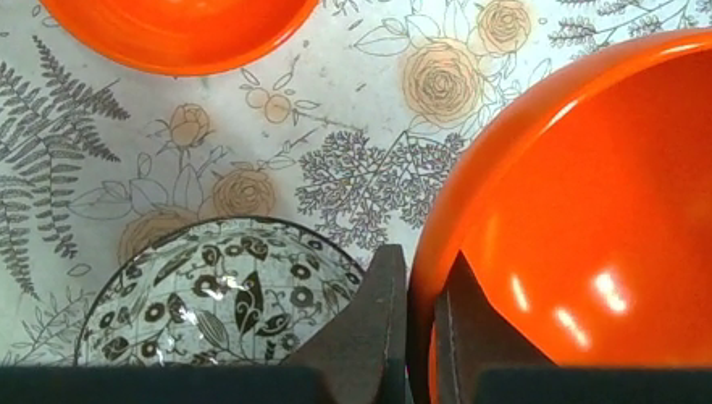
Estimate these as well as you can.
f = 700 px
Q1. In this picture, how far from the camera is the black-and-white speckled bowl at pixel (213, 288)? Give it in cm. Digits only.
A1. 31.1

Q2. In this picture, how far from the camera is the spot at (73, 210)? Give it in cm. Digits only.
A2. 31.2

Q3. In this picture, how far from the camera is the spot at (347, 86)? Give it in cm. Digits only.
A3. 32.0

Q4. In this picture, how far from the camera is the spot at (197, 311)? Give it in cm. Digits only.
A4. 31.1

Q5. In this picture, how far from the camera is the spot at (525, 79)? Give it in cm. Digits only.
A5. 33.0

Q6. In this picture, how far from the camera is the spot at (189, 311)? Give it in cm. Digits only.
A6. 31.0

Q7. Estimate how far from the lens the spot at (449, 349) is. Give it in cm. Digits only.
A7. 8.9

